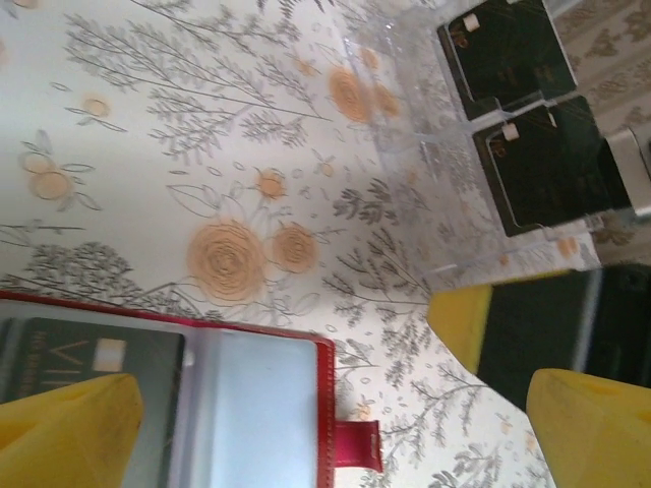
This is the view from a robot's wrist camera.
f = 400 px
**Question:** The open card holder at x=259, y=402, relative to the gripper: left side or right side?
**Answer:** Left.

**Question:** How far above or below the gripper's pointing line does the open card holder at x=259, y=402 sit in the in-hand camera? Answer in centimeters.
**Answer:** Down: 6.7 cm.

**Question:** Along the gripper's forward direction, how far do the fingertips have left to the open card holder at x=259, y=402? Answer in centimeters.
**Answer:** Approx. 5.7 cm.

